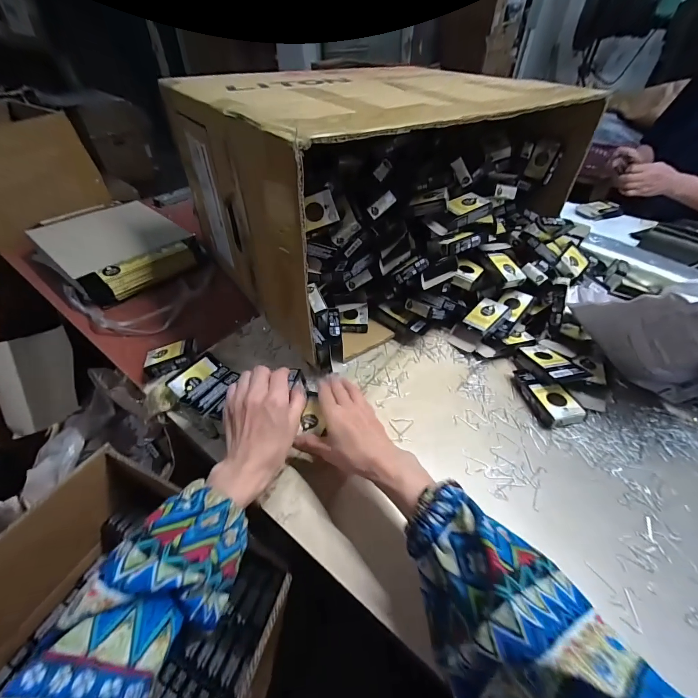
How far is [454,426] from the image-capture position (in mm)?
461

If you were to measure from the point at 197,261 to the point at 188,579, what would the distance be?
2.096ft

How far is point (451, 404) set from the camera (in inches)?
19.14

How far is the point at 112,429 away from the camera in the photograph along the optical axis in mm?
747

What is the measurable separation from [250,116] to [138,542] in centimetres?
41.3

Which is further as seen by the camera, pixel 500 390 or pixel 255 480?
pixel 500 390

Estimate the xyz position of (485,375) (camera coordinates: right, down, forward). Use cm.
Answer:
(21.5, 4.2, 52.5)

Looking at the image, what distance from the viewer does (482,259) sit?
1.868ft

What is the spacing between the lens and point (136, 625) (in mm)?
231

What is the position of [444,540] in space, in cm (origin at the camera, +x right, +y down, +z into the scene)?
(7.5, 15.1, 26.4)

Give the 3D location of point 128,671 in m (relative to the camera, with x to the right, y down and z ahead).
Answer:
(-0.142, 0.207, 0.215)

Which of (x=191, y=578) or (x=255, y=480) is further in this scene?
(x=255, y=480)

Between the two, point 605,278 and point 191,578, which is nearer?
point 191,578

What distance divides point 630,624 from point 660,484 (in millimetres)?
174

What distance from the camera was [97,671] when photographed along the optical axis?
211 mm

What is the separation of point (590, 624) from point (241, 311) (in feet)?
2.099

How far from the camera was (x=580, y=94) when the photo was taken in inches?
20.61

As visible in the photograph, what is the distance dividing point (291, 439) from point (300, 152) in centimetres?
28.3

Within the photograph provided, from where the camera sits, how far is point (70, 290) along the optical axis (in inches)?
25.38

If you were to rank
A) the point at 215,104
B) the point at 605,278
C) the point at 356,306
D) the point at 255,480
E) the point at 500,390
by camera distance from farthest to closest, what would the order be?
the point at 605,278
the point at 356,306
the point at 500,390
the point at 215,104
the point at 255,480

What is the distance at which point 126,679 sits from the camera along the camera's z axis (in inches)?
8.34

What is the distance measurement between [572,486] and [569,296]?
0.319 meters

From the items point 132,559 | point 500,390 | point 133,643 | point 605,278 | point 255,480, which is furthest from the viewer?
point 605,278
